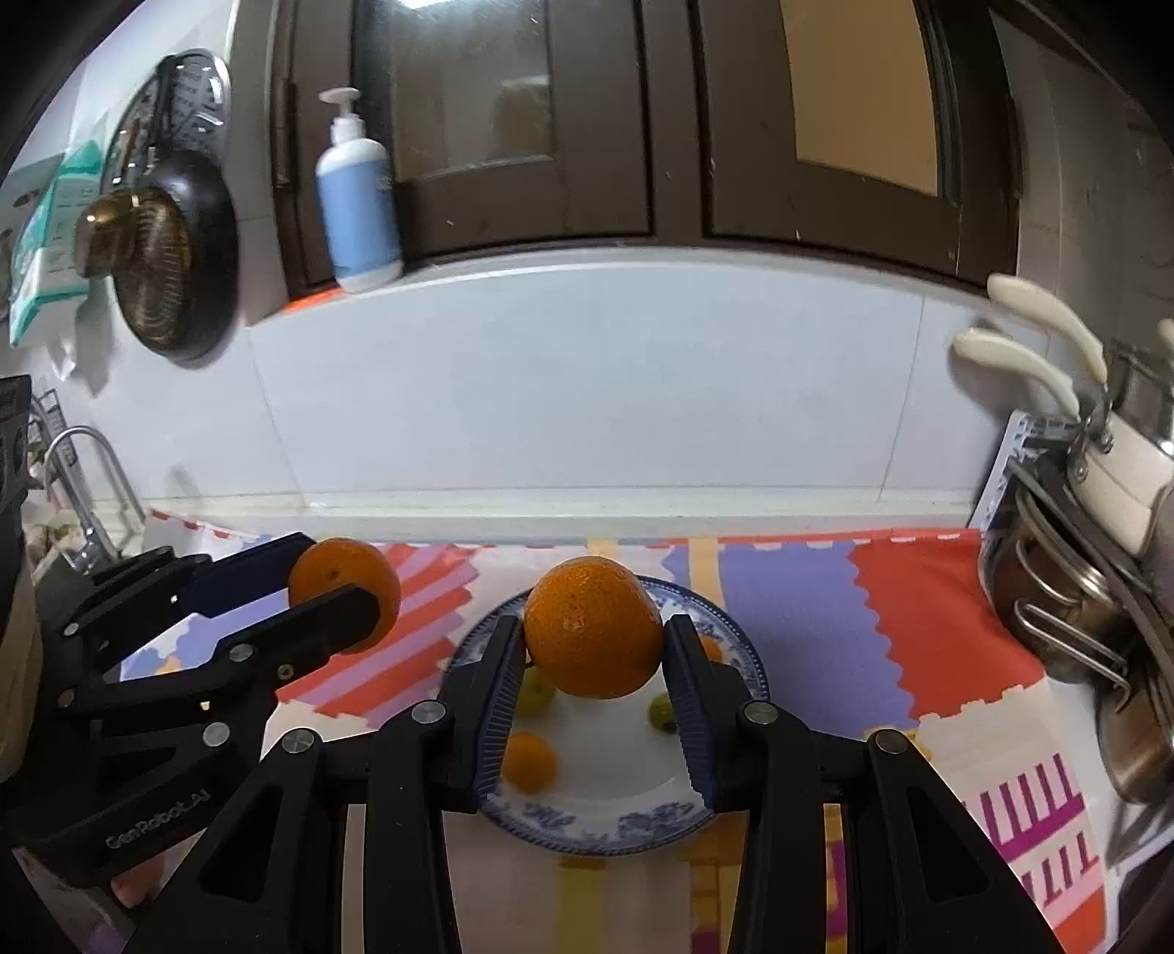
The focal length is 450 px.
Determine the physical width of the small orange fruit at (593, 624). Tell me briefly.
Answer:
3.4 cm wide.
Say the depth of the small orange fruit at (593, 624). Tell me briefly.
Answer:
Looks like 10.8 cm.
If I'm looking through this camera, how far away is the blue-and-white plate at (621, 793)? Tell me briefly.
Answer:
22.2 cm from the camera.
